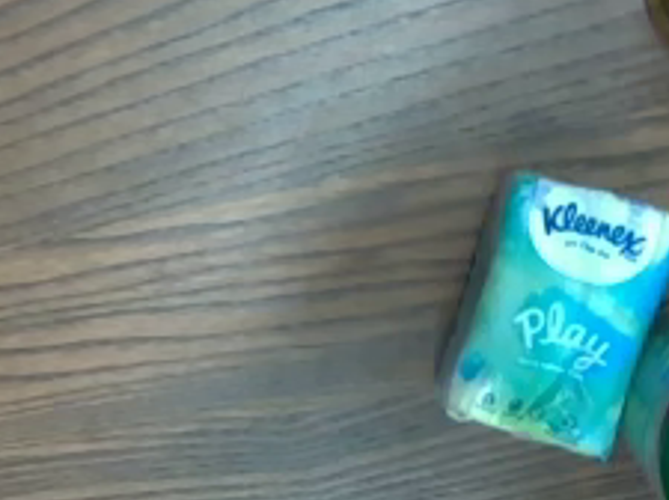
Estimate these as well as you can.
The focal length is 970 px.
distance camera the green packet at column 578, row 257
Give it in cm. 26.9 centimeters
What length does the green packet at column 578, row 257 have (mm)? 72 millimeters
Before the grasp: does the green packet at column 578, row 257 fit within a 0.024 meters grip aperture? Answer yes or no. no
